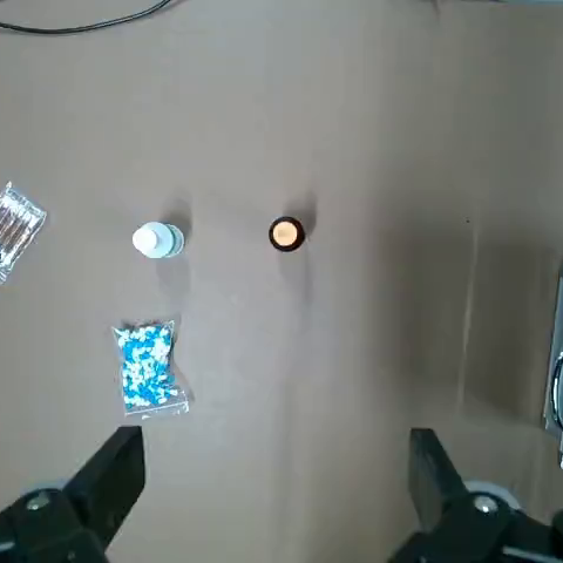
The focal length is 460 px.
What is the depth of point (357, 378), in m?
0.661
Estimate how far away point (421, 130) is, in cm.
63.0
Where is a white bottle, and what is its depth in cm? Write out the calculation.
Pixel: (156, 239)
Opposite edges: (158, 222), (158, 257)
Span in pixels = 257 − 222 = 35 px
Real span ≈ 4.5 cm
Distance from the camera = focal length × real span / span in pixels = 460 × 4.5 / 35 = 59.1 cm
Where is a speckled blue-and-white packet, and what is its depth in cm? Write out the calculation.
Pixel: (151, 389)
Opposite edges: (145, 324), (158, 413)
Span in pixels = √((158 − 145)² + (413 − 324)²) = 90 px
Real span ≈ 13.3 cm
Distance from the camera = focal length × real span / span in pixels = 460 × 13.3 / 90 = 68.0 cm
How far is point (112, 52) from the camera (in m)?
0.624
